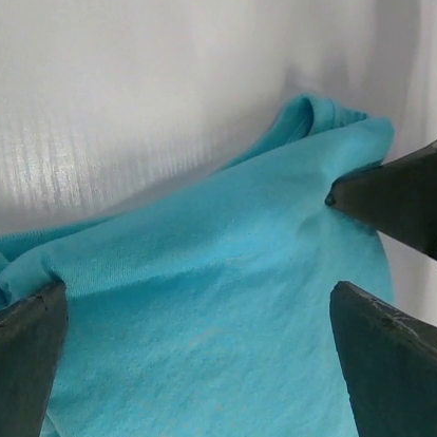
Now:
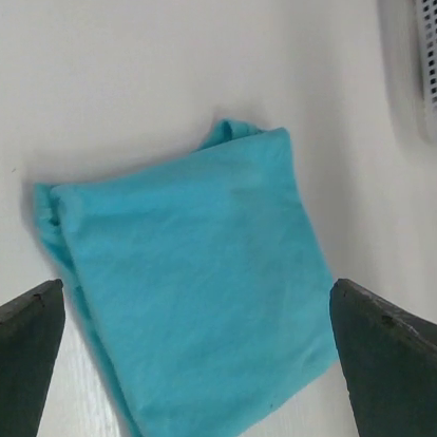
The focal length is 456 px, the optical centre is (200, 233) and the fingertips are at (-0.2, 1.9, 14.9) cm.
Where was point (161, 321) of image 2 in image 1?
out of view
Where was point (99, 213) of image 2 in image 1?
[90, 292]
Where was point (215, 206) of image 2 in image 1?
[277, 254]
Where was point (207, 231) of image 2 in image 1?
[264, 299]
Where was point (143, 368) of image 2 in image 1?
out of view
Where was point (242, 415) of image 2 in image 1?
out of view
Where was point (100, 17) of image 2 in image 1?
out of view
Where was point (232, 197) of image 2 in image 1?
[303, 236]
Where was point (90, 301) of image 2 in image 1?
out of view
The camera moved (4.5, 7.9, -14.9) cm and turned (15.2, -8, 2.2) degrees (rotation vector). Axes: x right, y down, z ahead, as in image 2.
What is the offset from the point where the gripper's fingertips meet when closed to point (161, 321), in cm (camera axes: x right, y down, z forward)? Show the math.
Match in image 1: out of view, so can't triangulate
Depth: about 31.1 cm
Right of the camera = (x - centre x) * depth / focal length = (161 - 200) * 31.1 / 456 = -2.7 cm
Down from the camera = (y - centre y) * depth / focal length = (321 - 233) * 31.1 / 456 = 6.0 cm
Offset = (right, down, depth) - fingertips = (-2.7, 6.0, 31.1) - (-0.2, 1.9, 14.9) = (-2.5, 4.1, 16.2) cm
Between the fingers? no
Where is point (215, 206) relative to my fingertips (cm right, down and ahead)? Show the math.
Match in image 1: (277, 254)
Lens distortion: small
Corrected for the turn = (277, 254) rotated by (-15.2, 8, -2.2) degrees = (354, 378)
Parallax in y = 378 - 206 = 172 px
Pixels from centre = 378 - 233 = 145 px
Depth = (focal length * move down - pixels from centre * move ahead) / parallax = (456 * 7.9 - 145 * (-14.9)) / 172 = (3602.4 - (-2160.5)) / 172 = 5762.9 / 172 = 33.5 cm
Right of the camera = (x - centre x) * depth / focal length = (215 - 200) * 33.5 / 456 = 1.1 cm
Down from the camera = (y - centre y) * depth / focal length = (206 - 233) * 33.5 / 456 = -2.0 cm
Offset = (right, down, depth) - fingertips = (1.1, -2.0, 33.5) - (-0.2, 1.9, 14.9) = (1.3, -3.9, 18.6) cm
Between the fingers? no
